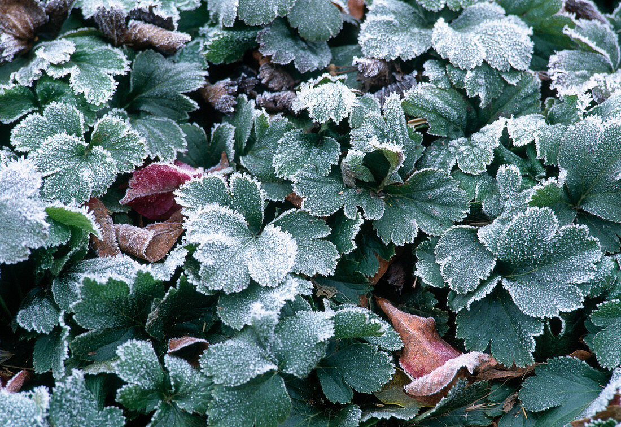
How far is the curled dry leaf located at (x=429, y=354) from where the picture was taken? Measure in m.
0.230 metres
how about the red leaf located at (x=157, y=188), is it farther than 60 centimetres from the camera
no
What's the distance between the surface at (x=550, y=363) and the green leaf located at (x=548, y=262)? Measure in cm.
3.9 centimetres
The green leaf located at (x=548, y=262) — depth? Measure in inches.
9.1 inches
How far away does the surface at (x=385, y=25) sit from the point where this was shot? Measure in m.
0.278 metres
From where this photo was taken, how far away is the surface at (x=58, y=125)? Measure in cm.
24.6 centimetres
